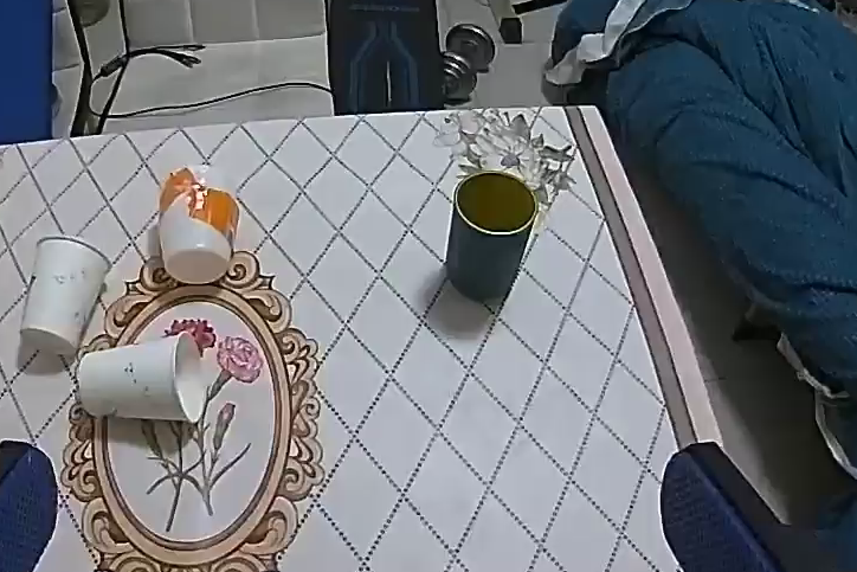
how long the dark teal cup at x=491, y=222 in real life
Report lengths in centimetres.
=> 11.4
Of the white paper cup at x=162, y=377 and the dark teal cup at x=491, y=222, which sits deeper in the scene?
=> dark teal cup
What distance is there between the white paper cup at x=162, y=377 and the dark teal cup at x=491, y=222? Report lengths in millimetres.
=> 301
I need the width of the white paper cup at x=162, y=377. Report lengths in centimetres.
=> 5.8
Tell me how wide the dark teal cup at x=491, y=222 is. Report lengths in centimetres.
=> 6.3
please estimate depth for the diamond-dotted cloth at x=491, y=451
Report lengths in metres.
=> 0.560
